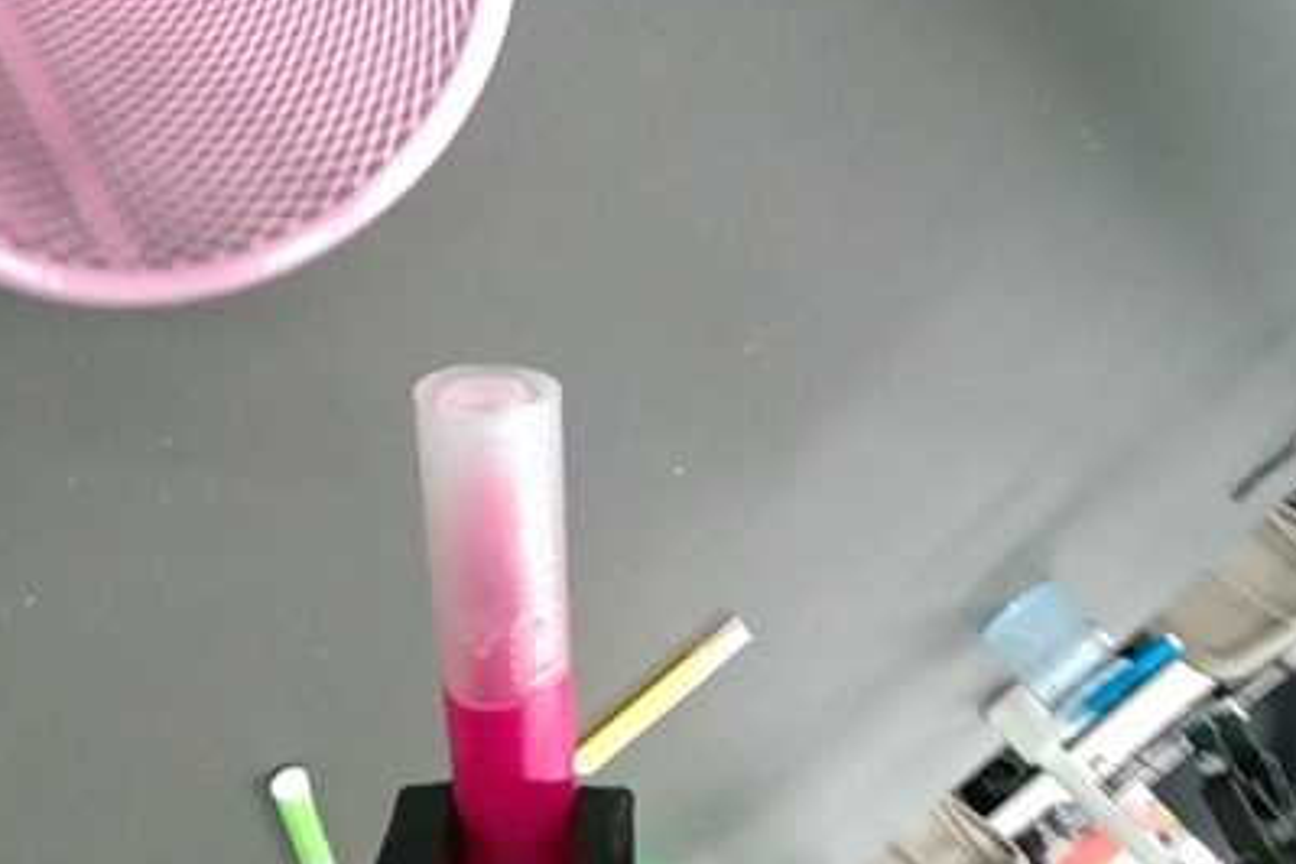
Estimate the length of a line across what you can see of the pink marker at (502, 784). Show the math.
Real span ≈ 1.4 cm
Opposite edges: (456, 787), (572, 782)
Apparent span = √((572 - 456)² + (787 - 782)²) = 116 px
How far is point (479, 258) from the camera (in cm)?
37.5
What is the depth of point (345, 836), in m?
0.639
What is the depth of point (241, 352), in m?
0.346
